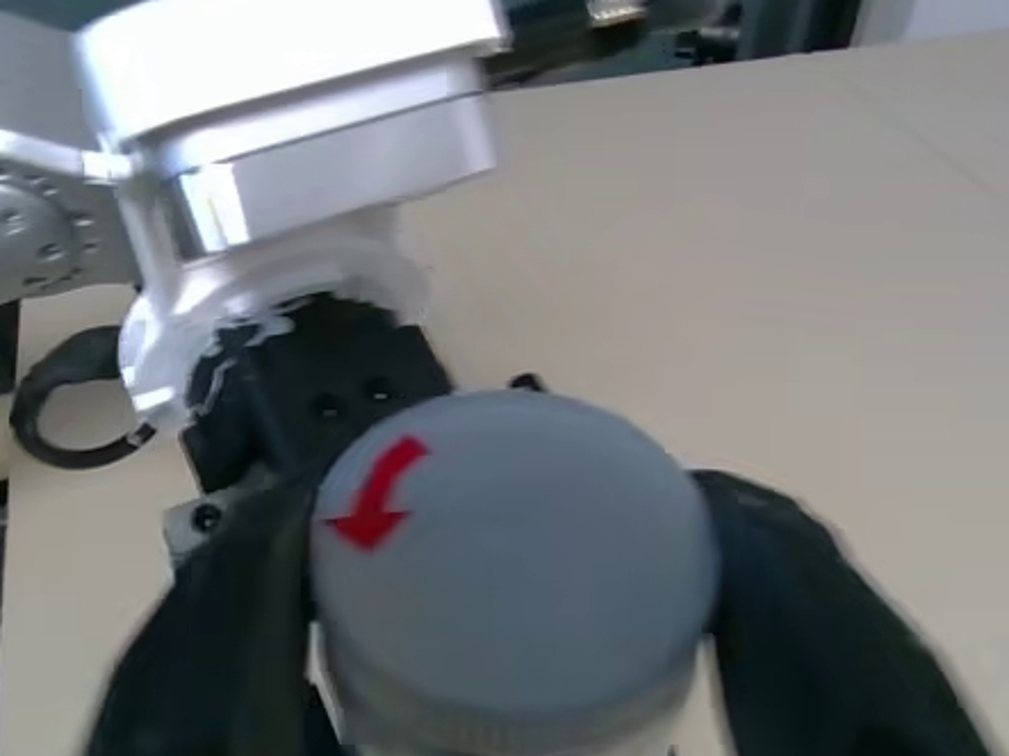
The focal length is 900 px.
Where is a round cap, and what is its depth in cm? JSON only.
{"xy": [515, 556], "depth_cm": 10.8}
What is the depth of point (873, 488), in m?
0.396
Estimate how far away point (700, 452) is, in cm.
41.4
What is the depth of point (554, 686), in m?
0.097
